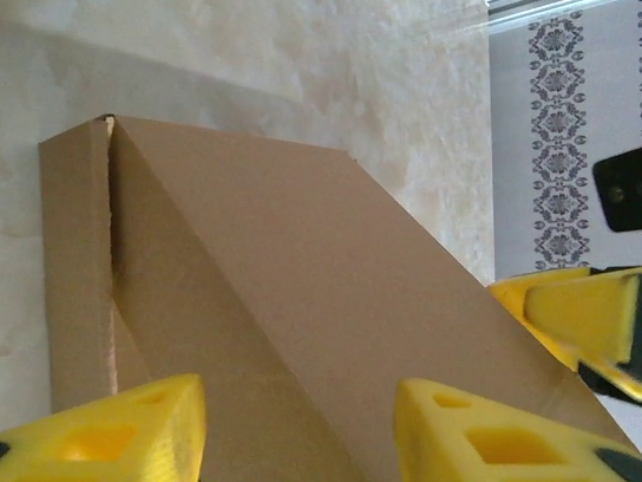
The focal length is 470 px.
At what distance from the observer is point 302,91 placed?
1.023ft

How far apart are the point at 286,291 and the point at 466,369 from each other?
7.0cm

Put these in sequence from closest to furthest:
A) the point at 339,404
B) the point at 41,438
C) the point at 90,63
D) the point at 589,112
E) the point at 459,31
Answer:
the point at 41,438 → the point at 339,404 → the point at 90,63 → the point at 459,31 → the point at 589,112

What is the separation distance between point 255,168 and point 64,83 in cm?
8.7

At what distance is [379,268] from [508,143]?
625 mm

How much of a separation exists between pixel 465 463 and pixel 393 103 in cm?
39.0

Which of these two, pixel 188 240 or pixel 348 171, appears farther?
pixel 348 171

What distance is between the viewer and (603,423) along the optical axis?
18.5 cm

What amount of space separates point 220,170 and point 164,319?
5.6 cm

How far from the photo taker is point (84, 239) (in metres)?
0.16

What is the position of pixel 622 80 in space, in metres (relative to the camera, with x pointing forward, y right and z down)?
(0.637, 0.407, -0.216)

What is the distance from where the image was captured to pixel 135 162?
0.478ft

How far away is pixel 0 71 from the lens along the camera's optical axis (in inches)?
6.44

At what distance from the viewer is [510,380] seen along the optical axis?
171mm

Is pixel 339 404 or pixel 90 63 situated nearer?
pixel 339 404

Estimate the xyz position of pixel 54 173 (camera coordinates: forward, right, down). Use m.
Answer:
(0.167, -0.099, -0.025)

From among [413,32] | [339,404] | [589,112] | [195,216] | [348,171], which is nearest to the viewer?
[339,404]

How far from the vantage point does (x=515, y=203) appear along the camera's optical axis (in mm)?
721

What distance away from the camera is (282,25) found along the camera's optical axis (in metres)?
0.29

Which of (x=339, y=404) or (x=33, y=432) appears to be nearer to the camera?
(x=33, y=432)

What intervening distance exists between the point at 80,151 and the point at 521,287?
0.661 ft

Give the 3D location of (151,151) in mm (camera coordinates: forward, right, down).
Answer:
(148, -55, -29)

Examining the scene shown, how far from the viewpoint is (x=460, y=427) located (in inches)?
2.84
